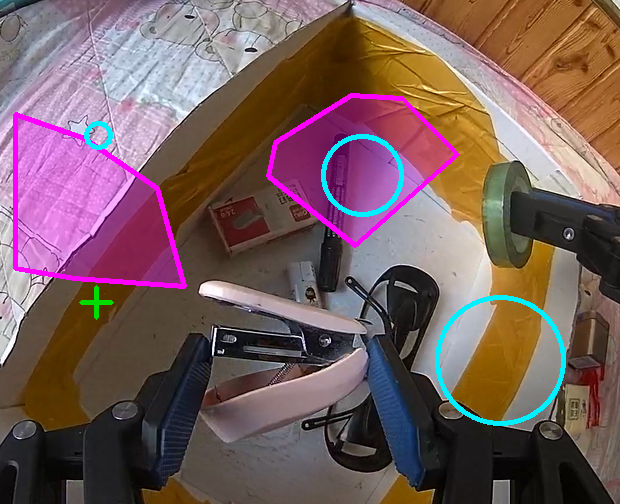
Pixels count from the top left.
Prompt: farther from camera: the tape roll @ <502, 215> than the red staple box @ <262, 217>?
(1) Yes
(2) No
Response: 2

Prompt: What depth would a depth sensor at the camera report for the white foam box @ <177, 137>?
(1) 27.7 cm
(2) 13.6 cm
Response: 2

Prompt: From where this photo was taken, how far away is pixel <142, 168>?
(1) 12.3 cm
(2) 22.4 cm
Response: 1

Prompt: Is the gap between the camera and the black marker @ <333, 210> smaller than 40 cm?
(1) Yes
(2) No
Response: 1

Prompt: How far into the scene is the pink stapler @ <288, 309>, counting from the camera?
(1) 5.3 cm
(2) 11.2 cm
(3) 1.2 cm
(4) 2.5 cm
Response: 2

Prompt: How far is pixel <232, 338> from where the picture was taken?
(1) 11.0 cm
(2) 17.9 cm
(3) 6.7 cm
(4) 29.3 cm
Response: 1

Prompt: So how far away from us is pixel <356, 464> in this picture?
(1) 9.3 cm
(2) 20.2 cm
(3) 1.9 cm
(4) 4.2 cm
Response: 2

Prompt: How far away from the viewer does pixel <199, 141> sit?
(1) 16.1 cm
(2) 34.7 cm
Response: 1

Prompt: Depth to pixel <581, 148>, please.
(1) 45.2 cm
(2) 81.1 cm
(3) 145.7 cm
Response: 1

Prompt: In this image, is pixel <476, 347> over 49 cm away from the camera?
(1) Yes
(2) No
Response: 2

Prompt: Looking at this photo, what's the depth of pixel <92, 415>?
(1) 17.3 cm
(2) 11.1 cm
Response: 1

